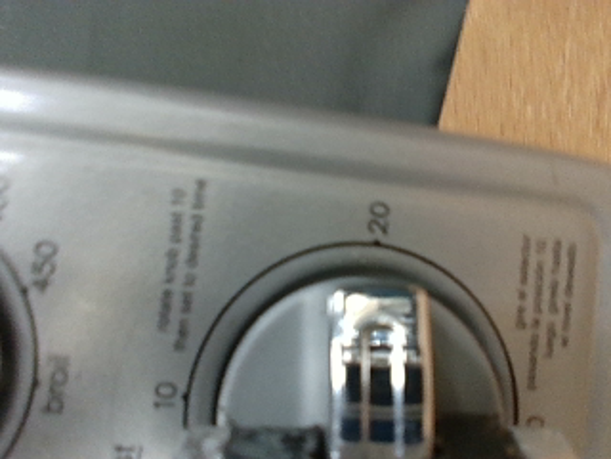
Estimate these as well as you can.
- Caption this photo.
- A close-up of a dial on a silver appliance panel.
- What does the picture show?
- It shows a silver control panel turned on its side, with a round dial marked 10 and 20, part of another dial marked 450 and broil, and a wood-grain surface in the top right corner.
- In the actual world, the round timer knob at x=379, y=364 is how far from the spot at pixel x=398, y=69? Reply in plain English.
- They're about 29.7 centimeters apart.
- Estimate the distance between the camera and the round timer knob at x=379, y=364. Reply in plain English.
- It's about 6.7 centimeters away.
